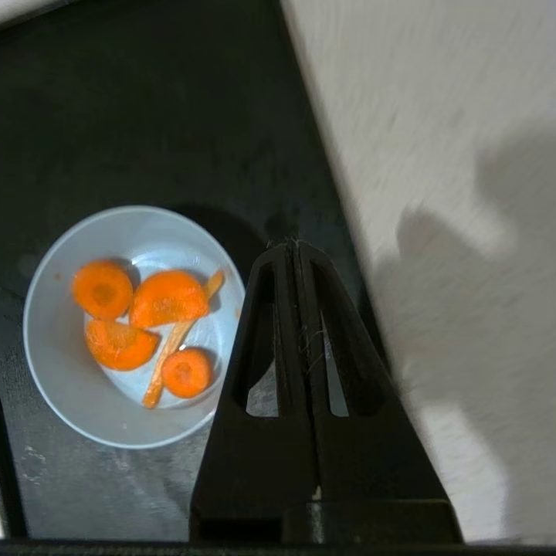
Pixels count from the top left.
(1) Tell which is farther away: the dish or the tray.
Solution: tray
(2) Width across the scraps, please. Answer in centimeters. Leave out the unit.
Solution: 3.0
(3) What's the range from the camera to the scraps? Answer in centimeters. Leave out the unit.
Solution: 28.2
